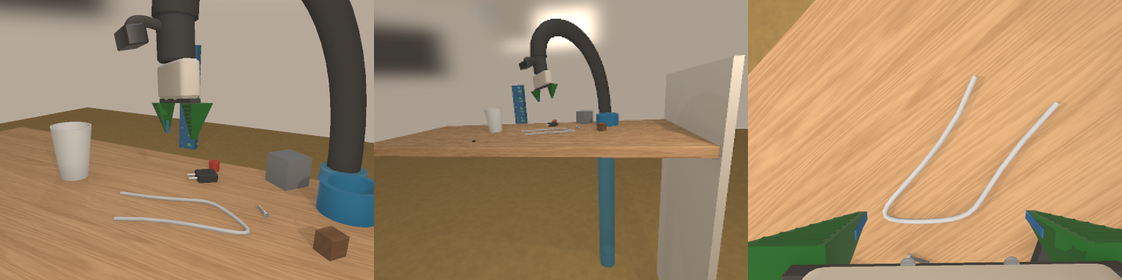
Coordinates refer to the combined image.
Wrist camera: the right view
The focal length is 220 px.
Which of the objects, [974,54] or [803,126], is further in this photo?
[803,126]

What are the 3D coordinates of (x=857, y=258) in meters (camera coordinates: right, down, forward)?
(-0.101, 0.154, 0.283)

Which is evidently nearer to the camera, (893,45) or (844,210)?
(893,45)

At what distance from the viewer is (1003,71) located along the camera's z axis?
0.227 metres

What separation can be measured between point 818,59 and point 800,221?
0.206m

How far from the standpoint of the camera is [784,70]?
0.833 feet

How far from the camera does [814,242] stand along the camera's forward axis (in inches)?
3.01

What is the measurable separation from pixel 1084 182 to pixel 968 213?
5.10 inches

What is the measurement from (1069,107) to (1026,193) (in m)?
0.103

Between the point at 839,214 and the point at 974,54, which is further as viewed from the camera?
the point at 839,214

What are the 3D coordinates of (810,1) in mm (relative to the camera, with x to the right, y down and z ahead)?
(-631, -702, 1100)

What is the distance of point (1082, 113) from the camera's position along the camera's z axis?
22.4cm

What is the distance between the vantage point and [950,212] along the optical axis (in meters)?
0.258

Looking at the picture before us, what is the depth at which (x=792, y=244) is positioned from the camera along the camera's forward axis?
2.96 inches

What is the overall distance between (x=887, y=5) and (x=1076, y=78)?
209 millimetres

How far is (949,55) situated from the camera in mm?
230

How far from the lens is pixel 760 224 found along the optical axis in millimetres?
292
